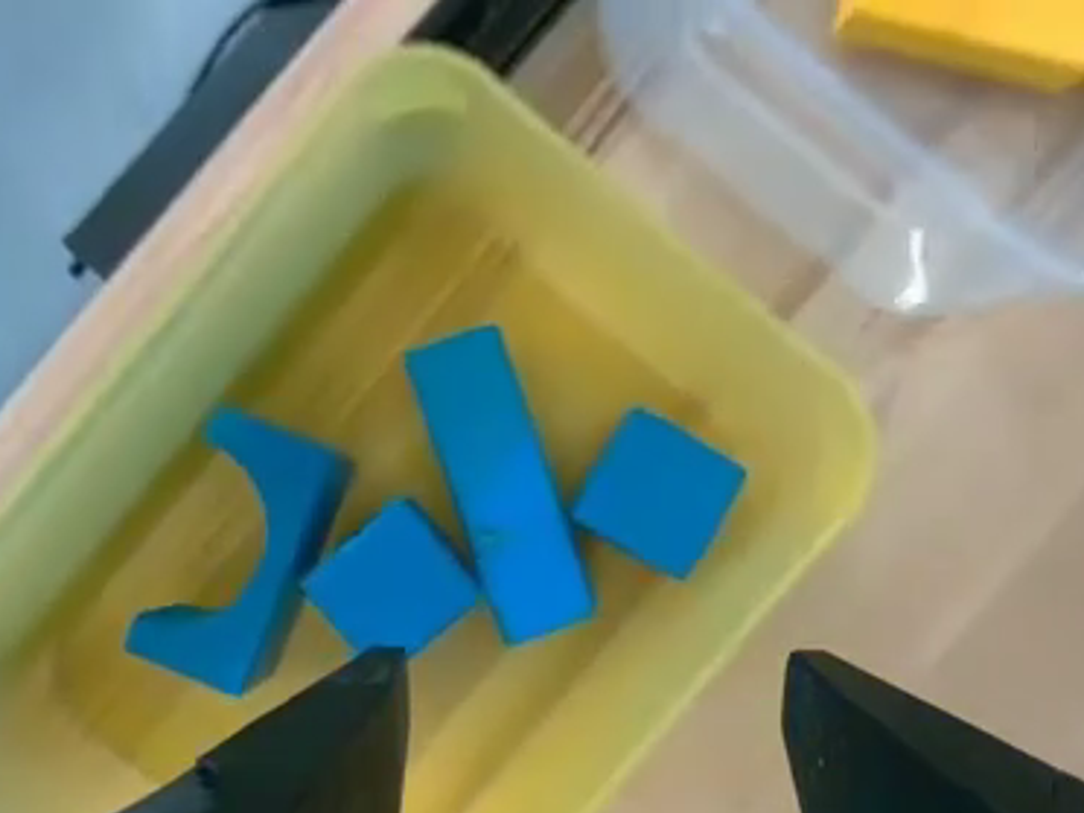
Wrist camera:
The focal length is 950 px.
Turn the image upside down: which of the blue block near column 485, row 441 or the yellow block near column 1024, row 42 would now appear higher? the blue block
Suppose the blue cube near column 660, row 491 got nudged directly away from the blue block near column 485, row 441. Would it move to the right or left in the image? right
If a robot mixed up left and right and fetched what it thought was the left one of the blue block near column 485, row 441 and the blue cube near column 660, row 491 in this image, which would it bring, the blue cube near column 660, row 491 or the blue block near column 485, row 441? the blue cube
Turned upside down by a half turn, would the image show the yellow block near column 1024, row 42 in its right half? no
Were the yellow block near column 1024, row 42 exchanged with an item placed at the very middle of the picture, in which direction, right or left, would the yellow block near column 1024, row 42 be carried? left
